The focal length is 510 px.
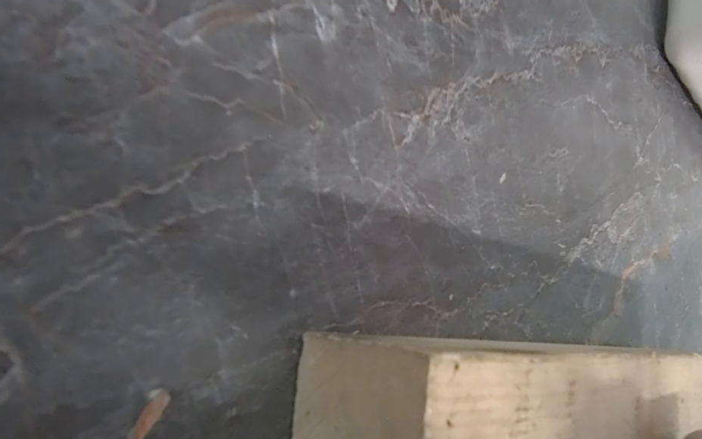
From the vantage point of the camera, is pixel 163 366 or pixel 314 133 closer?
pixel 163 366

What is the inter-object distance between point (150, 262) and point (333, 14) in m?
0.068

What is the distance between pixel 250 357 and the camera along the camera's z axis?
0.345 ft

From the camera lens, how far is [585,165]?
0.670 feet

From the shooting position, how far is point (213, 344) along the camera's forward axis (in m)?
0.101

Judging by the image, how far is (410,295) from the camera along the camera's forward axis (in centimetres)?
13.6

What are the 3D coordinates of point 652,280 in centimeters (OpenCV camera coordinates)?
(15.5, 2.9, 24.5)

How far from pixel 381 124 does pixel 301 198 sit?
31 mm

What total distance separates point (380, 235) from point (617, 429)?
8.0 centimetres

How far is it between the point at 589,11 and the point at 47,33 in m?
0.197

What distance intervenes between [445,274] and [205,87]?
0.078 m

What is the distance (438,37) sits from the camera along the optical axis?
0.489 ft

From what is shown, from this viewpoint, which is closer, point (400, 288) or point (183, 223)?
point (183, 223)

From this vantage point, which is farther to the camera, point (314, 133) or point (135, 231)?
point (314, 133)

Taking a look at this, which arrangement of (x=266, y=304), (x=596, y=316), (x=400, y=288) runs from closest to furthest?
(x=266, y=304)
(x=400, y=288)
(x=596, y=316)

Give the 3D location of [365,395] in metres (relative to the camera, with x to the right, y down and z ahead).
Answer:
(0.003, 0.031, 0.093)

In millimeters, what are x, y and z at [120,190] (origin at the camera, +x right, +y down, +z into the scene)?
(-39, -4, 93)

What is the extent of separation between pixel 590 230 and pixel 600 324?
38 millimetres

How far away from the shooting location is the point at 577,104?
0.661ft

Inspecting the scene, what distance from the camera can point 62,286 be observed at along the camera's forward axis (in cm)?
8.6

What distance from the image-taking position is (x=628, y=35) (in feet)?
0.774

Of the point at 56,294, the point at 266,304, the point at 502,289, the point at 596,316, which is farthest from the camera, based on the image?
the point at 596,316

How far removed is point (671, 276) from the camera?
10.39 inches
